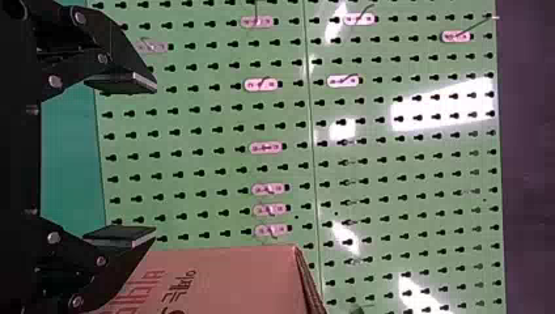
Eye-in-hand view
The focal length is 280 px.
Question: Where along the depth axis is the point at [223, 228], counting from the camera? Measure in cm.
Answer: approximately 71.0 cm

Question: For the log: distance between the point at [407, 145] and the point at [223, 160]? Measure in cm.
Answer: approximately 48.1 cm

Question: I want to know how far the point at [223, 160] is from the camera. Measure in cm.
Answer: approximately 70.3 cm

